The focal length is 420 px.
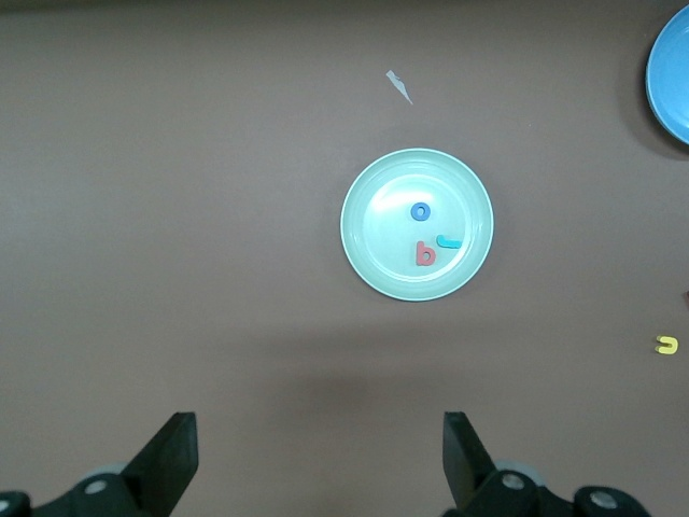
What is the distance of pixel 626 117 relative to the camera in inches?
21.62

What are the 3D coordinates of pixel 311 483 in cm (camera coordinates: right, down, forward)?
(-5.1, 31.1, 58.7)

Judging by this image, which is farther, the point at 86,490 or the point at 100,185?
the point at 100,185

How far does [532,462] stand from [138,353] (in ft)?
1.88

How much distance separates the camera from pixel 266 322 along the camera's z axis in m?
0.58

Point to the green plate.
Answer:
[371, 189]

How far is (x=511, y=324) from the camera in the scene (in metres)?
0.57

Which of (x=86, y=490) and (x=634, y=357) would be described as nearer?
(x=86, y=490)

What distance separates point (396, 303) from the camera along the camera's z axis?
0.57 m

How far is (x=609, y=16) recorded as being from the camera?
1.781 ft

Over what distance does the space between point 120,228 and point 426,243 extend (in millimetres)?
424

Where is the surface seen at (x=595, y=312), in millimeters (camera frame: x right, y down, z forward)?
(337, 68, 563)

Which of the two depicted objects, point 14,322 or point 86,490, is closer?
point 86,490

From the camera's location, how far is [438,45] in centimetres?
55.2

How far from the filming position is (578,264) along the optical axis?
561mm

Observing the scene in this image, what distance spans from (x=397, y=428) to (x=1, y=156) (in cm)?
67.0

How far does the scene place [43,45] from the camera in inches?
22.42

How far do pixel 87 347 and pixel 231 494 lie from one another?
0.29 meters
